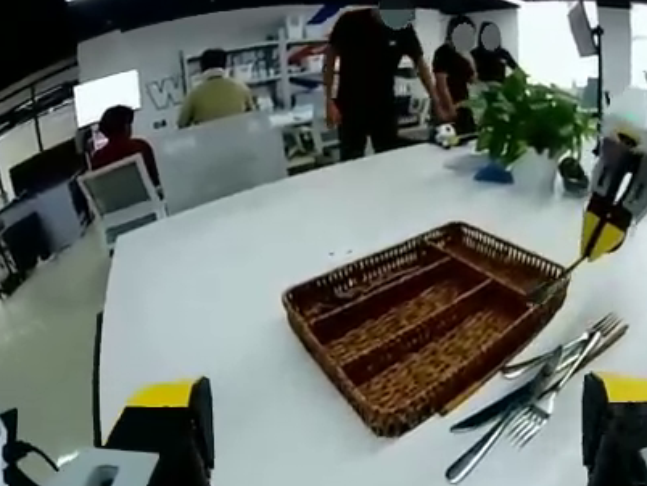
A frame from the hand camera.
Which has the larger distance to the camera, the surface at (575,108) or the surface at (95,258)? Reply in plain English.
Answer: The surface at (95,258) is more distant.
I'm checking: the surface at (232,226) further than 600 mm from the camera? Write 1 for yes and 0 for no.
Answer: 1
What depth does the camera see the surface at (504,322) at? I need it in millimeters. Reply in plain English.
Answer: Looks like 400 mm.
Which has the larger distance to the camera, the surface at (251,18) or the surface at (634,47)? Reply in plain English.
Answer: The more distant is the surface at (251,18).
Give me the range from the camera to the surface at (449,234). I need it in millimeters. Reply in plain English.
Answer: Close to 592 mm.
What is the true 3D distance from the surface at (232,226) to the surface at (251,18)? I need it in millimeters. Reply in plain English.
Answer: Close to 5261 mm.
